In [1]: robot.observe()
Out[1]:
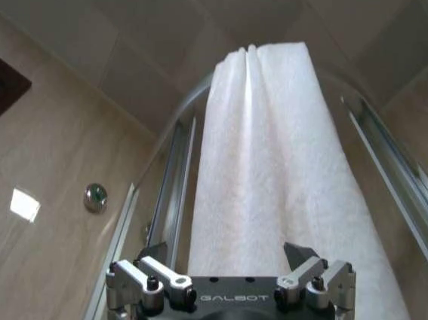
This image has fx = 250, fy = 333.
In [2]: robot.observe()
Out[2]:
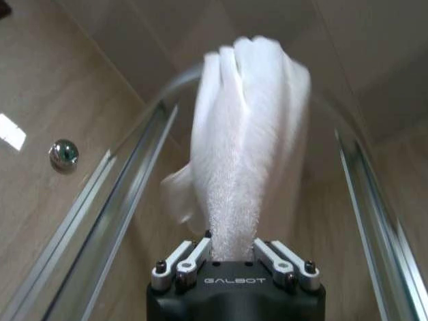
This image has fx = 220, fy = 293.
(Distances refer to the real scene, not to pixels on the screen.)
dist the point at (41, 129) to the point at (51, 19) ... 41.9 cm
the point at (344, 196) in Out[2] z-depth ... 106.5 cm
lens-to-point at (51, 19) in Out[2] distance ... 96.9 cm
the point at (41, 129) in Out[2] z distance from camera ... 80.6 cm
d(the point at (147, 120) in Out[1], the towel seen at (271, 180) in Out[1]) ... 107.1 cm
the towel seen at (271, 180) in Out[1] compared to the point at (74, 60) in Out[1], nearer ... The towel seen at (271, 180) in Out[1]
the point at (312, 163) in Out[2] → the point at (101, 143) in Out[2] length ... 104.3 cm
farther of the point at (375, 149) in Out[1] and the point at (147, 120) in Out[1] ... The point at (147, 120) in Out[1]
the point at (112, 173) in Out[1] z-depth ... 109.0 cm
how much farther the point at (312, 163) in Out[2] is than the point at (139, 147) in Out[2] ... 56.6 cm
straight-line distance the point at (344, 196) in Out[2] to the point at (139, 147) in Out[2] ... 97.2 cm
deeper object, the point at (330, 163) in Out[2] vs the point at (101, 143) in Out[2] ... The point at (330, 163) in Out[2]
